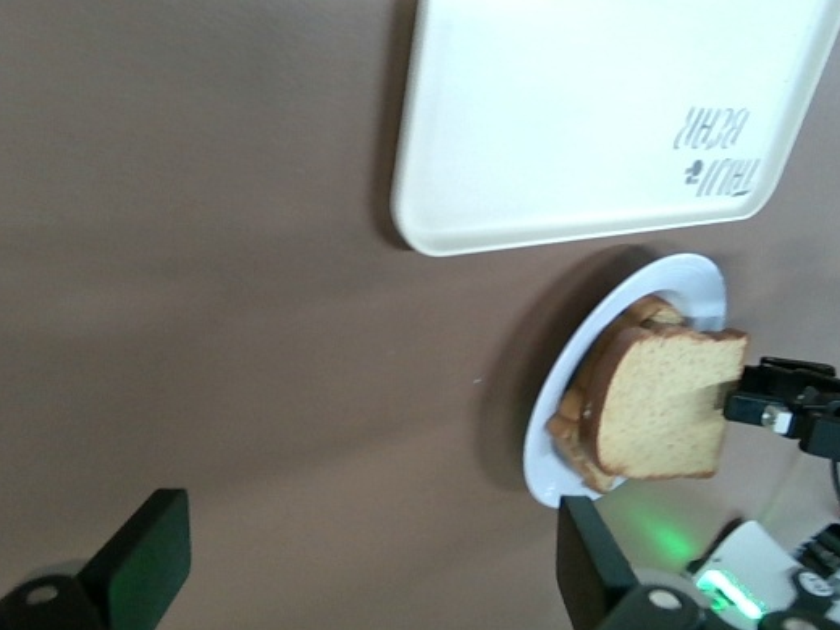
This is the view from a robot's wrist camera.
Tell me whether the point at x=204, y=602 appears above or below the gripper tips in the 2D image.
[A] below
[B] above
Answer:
A
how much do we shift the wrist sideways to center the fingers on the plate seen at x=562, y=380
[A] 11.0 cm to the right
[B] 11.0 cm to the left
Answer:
A
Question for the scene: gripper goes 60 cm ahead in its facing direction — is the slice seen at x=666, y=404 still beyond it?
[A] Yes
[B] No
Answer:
B
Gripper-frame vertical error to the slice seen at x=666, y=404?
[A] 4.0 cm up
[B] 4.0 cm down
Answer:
B
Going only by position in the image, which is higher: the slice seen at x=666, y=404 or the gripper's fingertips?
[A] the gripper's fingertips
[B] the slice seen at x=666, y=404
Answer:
B
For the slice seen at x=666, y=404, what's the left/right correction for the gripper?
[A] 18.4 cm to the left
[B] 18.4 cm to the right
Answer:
B
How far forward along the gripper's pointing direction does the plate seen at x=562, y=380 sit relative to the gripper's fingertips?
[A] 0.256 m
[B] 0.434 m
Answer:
A
